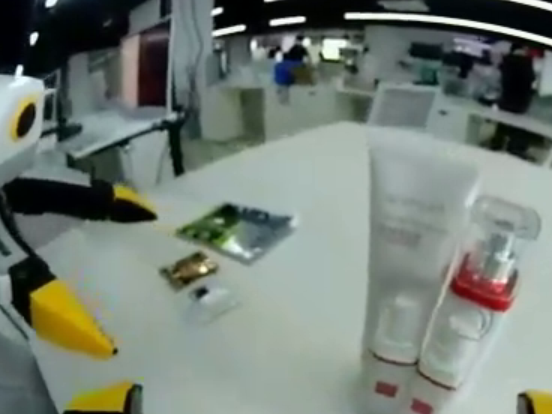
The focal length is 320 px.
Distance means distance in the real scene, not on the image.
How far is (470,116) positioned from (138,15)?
12.216 feet

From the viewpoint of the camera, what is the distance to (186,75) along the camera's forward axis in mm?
3736

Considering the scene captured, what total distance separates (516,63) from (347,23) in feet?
7.570

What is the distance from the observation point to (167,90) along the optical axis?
0.682 m

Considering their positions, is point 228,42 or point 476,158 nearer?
point 476,158

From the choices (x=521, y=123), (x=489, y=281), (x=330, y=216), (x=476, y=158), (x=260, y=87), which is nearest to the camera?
(x=489, y=281)

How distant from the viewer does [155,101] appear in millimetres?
731

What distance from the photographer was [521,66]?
2.515m

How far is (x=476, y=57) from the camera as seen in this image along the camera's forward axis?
3.141 m

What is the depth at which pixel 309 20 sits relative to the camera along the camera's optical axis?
4.040 m

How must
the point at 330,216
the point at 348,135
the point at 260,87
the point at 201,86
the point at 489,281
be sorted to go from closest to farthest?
the point at 489,281 → the point at 330,216 → the point at 348,135 → the point at 260,87 → the point at 201,86

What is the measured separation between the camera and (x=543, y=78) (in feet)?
9.224

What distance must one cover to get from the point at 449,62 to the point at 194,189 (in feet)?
13.108

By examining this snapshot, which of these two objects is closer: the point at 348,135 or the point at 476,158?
the point at 476,158

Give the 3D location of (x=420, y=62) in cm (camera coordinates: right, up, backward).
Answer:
(178.1, 196.6, -353.3)

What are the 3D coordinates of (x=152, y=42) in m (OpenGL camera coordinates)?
(-0.328, 0.420, -0.688)

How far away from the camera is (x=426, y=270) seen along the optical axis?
0.158 m

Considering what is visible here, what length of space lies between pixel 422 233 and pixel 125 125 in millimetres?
757

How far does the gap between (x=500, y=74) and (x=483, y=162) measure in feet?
9.960

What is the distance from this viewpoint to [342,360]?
0.817 ft

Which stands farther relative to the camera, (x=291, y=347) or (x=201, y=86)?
(x=201, y=86)

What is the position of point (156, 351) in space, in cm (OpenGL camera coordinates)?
(-12.2, -13.5, -27.2)

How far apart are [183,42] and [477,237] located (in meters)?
4.275
